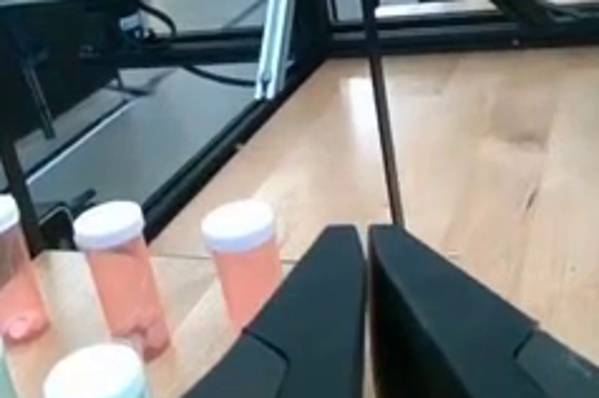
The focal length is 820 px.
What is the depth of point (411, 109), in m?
0.64
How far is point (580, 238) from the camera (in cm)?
43.5
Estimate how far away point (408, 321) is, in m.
0.08
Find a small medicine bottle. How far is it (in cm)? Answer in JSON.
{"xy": [109, 227], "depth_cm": 32.0}
